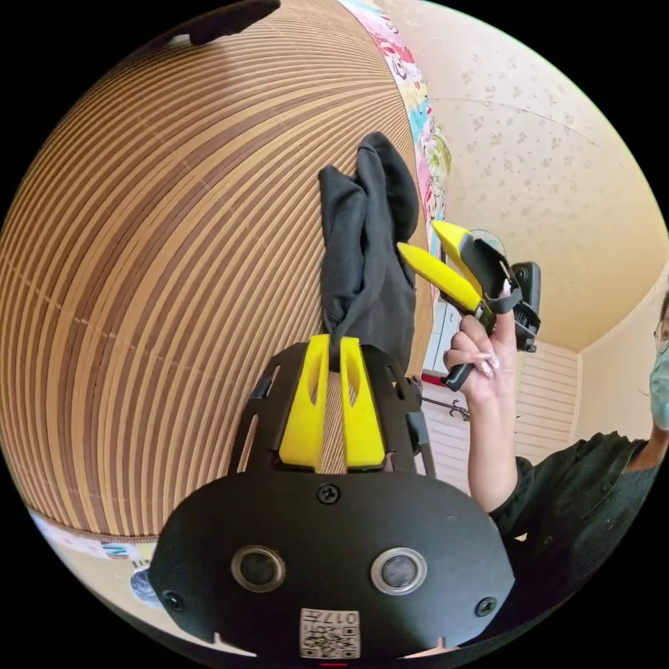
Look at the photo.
Tell which is farther away: pixel (194, 270) or pixel (464, 224).
=> Pixel (464, 224)
Estimate the distance from the camera to pixel (446, 439). Give it in feet. Write numbers in words.
=> Eight feet
In terms of distance from the camera, does pixel (434, 429) exceed pixel (187, 224)? True or false?
=> True
What's the camera depth reading for pixel (438, 410), in feet? Write numbers in words.
=> Eight feet
How far are pixel (434, 429) and pixel (438, 410) from each other, in feet? Write numbers in words.
=> One foot
